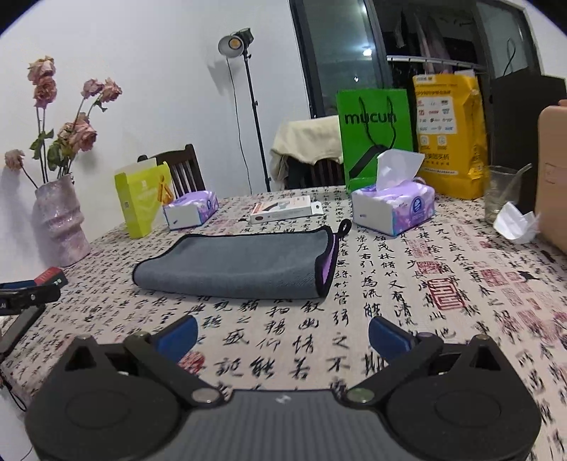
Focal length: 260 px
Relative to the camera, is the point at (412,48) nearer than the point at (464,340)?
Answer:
no
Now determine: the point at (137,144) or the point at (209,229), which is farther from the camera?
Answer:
The point at (137,144) lies farther out.
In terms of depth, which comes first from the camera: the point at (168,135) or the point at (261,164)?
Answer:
The point at (168,135) is closer to the camera.
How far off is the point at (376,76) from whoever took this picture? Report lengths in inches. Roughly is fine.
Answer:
Depth: 67 inches.
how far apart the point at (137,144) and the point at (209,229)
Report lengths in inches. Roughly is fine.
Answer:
~29 inches
